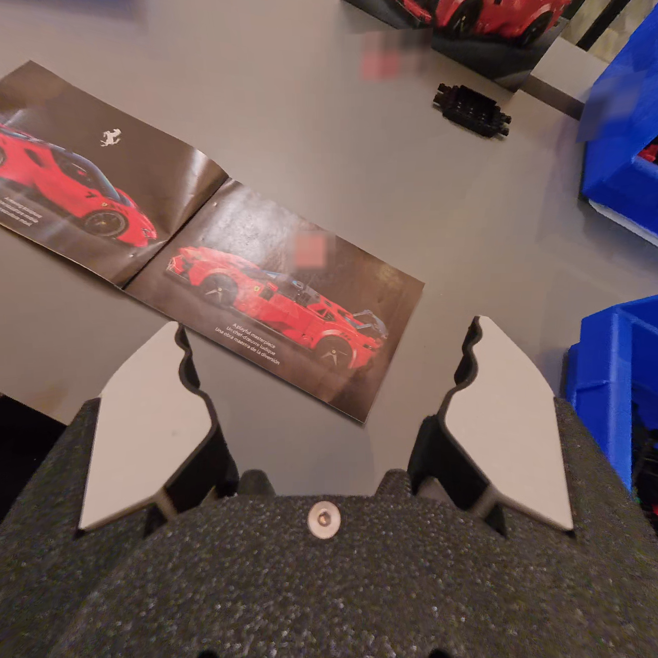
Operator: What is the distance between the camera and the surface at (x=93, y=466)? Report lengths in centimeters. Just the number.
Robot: 6.2
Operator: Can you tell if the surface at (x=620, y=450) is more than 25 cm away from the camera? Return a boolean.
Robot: false
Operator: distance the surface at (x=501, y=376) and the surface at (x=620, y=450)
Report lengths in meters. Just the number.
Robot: 0.154
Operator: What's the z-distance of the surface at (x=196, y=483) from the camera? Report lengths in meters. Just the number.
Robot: 0.066
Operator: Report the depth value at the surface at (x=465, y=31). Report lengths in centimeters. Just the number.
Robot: 33.4
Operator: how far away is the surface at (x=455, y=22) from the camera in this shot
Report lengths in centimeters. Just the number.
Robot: 33.1
